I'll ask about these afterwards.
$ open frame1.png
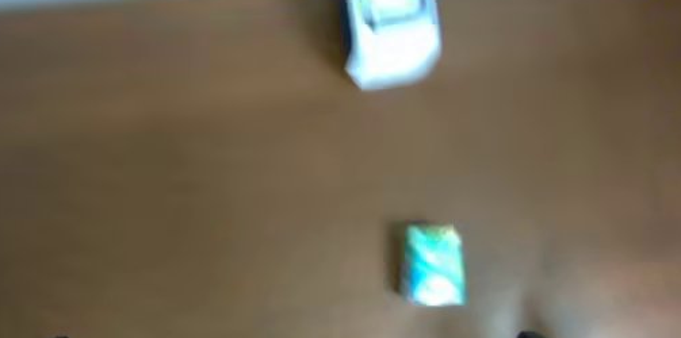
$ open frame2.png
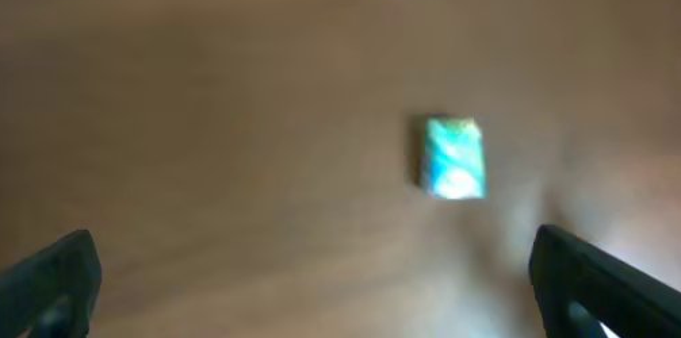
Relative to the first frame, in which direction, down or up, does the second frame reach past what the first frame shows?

down

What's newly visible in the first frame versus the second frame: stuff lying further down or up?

up

